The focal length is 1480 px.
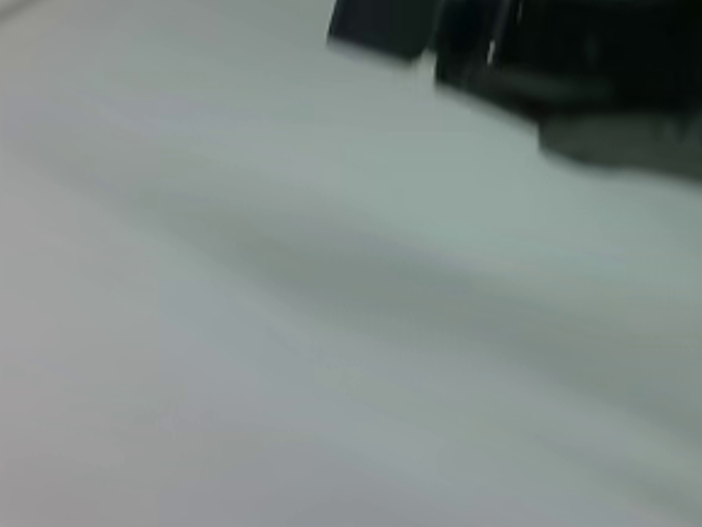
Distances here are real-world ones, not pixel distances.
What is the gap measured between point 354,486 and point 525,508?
5.0 centimetres

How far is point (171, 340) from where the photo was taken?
0.443m

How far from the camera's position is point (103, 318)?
17.43 inches

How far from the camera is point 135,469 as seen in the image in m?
0.400

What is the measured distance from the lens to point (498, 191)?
0.549 m

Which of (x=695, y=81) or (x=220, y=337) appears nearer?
(x=695, y=81)

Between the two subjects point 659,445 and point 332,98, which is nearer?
point 659,445

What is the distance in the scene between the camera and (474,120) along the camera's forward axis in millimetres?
585

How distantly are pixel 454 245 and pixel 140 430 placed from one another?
0.149m

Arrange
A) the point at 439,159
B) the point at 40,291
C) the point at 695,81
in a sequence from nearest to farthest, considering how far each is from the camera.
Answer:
the point at 695,81 < the point at 40,291 < the point at 439,159

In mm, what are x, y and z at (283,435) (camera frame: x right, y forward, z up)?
(-19, 423, -48)

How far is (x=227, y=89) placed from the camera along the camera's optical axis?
21.92 inches

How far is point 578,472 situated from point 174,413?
0.120m

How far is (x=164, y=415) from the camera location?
1.371 feet

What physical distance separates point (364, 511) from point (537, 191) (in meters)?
0.188

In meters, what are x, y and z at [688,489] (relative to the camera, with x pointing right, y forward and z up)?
(0.102, 0.447, -0.068)

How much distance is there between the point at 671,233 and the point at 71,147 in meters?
0.223

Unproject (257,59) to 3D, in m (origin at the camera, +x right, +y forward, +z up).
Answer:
(-0.037, 0.579, 0.079)

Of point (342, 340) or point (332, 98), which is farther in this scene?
point (332, 98)

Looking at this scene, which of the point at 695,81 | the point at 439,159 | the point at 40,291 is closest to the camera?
the point at 695,81

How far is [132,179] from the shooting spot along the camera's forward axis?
0.498m

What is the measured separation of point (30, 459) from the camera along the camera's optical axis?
0.395 m

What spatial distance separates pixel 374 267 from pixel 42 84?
0.137 m
